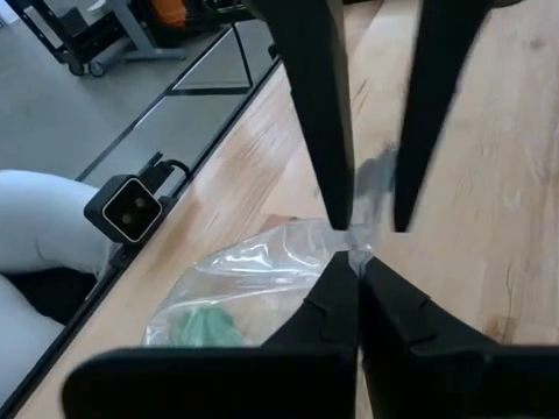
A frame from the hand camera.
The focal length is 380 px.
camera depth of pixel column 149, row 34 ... 308 centimeters.
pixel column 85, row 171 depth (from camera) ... 219 centimeters.
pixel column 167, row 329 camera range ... 27 centimeters.
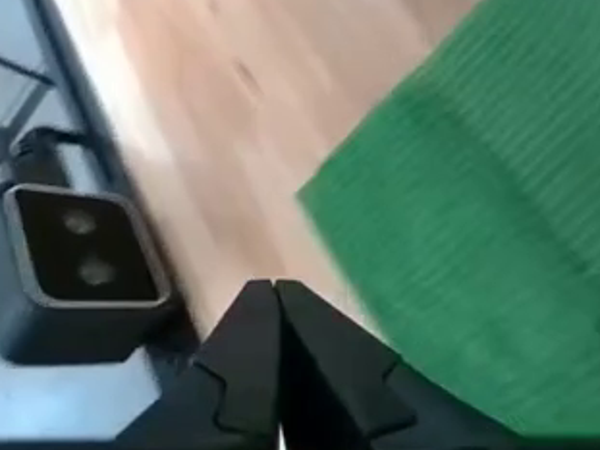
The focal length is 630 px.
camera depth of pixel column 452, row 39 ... 15 centimeters.
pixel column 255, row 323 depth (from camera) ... 8 centimeters.
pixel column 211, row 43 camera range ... 20 centimeters.
